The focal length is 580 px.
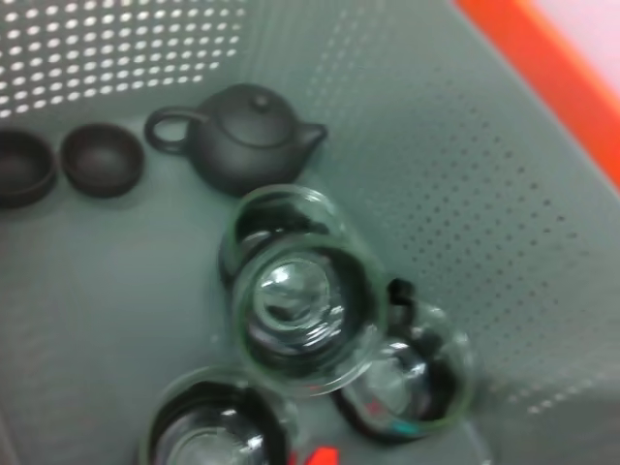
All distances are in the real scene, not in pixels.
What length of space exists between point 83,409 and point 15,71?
0.585 feet

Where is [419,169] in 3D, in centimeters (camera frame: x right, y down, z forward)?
(6.1, -3.9, 34.2)

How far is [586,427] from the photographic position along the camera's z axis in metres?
0.31

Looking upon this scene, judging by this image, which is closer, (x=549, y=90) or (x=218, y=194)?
(x=549, y=90)

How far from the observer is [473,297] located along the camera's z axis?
34.5 cm

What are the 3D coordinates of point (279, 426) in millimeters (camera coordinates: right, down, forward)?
(-18, 96, 296)

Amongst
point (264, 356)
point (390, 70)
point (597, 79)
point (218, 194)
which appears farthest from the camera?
point (218, 194)

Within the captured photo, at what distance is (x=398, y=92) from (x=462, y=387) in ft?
0.57

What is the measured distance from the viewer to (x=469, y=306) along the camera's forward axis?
1.149 feet

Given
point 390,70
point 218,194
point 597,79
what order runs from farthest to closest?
point 218,194 → point 390,70 → point 597,79

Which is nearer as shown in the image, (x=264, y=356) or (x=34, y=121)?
(x=264, y=356)

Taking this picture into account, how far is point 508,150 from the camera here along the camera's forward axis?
0.29 m

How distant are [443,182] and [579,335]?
106mm

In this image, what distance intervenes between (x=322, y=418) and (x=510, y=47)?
0.22 meters

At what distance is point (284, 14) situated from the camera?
0.36 m

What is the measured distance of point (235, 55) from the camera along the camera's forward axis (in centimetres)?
38.3

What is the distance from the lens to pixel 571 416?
1.037 feet

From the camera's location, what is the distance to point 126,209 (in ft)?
1.21

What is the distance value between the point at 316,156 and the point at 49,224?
6.99 inches

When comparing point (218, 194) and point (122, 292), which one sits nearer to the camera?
point (122, 292)

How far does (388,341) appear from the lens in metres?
0.36

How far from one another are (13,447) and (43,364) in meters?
0.04

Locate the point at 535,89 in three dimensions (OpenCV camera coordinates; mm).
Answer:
(99, -66, 267)
